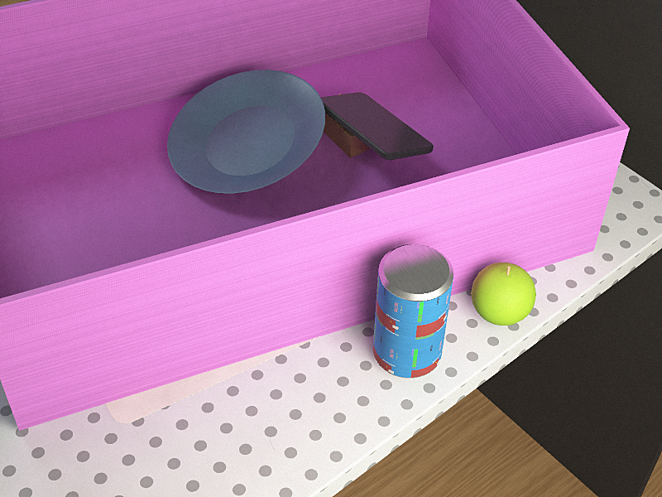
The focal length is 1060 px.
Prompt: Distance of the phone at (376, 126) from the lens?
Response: Its depth is about 116.7 cm.

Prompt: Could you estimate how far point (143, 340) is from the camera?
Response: Maybe 93.4 cm.

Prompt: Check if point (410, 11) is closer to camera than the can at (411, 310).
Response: nope

